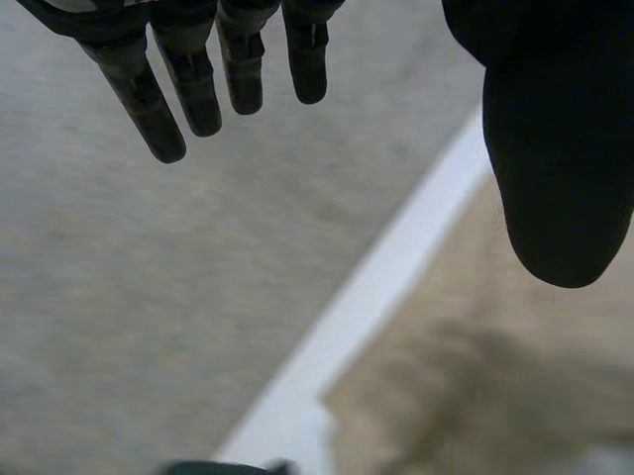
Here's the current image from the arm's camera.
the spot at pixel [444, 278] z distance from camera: 438 mm
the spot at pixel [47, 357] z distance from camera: 552 mm
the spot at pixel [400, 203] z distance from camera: 716 mm
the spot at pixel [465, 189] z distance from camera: 557 mm
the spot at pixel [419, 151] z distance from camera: 727 mm
